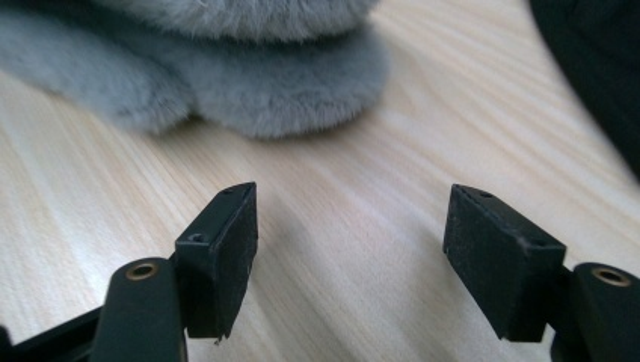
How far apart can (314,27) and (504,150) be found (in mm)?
88

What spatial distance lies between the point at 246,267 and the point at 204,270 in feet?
0.064

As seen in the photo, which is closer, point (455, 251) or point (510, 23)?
point (455, 251)

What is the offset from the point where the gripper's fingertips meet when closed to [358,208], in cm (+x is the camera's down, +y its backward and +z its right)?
(0.4, -0.7, 0.5)

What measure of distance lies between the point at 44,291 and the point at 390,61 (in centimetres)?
16.2

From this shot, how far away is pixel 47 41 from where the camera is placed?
114mm

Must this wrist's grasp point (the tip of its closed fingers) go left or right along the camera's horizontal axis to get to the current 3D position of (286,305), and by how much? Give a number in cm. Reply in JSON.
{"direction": "left", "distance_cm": 1.9}

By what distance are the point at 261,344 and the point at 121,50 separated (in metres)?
0.113

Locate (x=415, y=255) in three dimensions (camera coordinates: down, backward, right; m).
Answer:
(0.025, -0.110, 0.032)

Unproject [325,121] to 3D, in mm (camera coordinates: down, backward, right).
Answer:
(-23, -128, 2)

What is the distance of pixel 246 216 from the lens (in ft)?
0.265

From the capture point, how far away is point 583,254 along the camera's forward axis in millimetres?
110

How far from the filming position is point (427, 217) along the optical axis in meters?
0.117

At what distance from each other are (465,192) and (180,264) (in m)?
0.069

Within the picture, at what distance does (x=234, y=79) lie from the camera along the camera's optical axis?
0.120 meters

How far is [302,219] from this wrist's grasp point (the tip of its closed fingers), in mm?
17

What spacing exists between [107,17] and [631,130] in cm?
20.2

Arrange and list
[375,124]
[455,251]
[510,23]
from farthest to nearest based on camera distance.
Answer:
[510,23] > [375,124] > [455,251]

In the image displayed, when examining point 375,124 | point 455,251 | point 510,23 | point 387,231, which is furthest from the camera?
point 510,23

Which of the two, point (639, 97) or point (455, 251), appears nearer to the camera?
point (455, 251)

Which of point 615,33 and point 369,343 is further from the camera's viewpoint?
point 615,33

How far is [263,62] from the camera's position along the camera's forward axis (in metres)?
0.121

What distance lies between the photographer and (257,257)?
0.110m

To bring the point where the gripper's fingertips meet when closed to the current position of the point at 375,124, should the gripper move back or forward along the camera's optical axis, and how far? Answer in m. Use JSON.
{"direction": "forward", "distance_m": 0.026}

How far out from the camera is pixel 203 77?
4.78 inches

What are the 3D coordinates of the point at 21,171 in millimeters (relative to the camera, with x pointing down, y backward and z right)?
(-4, -128, -117)

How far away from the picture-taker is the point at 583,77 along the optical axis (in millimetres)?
145
